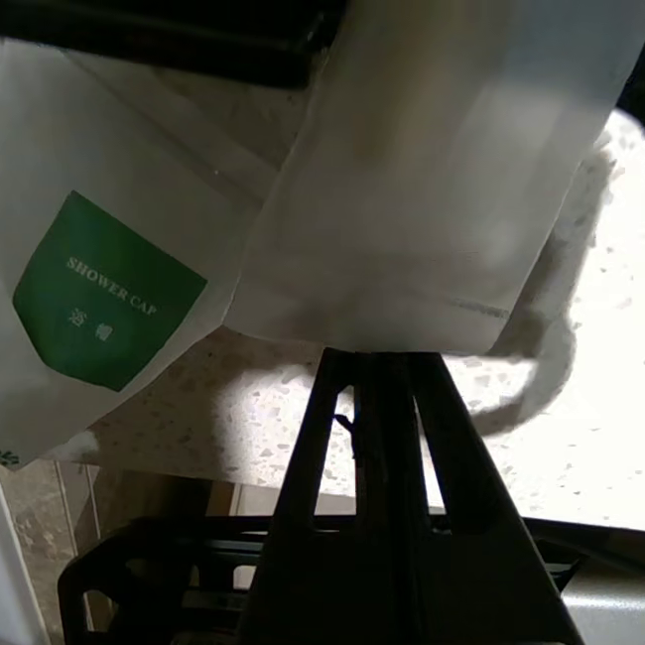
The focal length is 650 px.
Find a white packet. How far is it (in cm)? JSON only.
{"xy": [17, 343], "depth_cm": 12.0}
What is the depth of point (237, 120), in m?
0.125
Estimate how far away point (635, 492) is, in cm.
19.3
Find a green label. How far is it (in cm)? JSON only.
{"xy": [105, 294], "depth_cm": 11.8}
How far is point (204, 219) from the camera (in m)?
0.124
